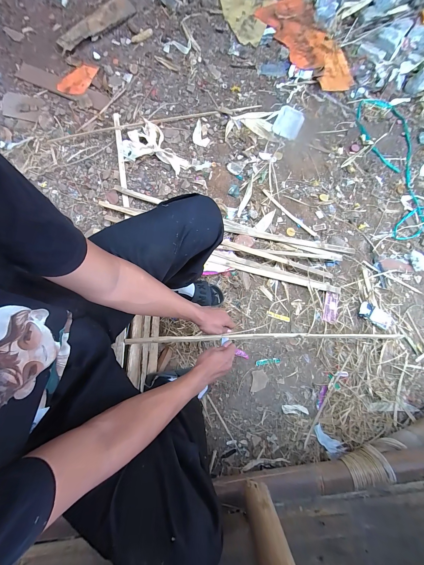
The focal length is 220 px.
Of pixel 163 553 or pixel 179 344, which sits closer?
pixel 163 553

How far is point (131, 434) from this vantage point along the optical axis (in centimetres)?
30.1

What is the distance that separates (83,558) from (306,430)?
2.189 feet

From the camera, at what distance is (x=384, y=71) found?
105.2cm

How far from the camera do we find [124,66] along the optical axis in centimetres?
108.0

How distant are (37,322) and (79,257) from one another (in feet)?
0.319

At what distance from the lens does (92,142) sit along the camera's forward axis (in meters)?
1.001

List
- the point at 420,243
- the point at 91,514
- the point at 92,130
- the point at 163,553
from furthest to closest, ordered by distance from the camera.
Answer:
the point at 92,130 → the point at 420,243 → the point at 91,514 → the point at 163,553

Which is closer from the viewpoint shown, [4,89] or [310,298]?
[310,298]

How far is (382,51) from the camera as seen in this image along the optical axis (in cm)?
106.1

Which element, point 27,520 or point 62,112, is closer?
point 27,520

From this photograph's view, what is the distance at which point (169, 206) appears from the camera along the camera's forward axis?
1.239 ft

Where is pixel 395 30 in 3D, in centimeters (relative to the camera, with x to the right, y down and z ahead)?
(86.8, -119.0, 104.0)

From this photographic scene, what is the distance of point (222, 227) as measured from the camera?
0.394m

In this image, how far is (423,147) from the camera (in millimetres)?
995

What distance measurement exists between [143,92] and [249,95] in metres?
0.505

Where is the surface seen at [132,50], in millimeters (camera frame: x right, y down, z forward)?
(-391, -1149, 1088)

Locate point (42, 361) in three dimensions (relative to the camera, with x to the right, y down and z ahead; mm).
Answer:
(-202, 94, 262)

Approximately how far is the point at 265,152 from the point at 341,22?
0.784m

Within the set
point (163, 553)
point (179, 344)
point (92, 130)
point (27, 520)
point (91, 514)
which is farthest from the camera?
point (92, 130)

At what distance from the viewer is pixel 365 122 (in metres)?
1.024

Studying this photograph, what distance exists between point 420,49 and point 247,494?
1915 millimetres

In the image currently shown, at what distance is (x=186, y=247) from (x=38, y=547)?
69.4cm
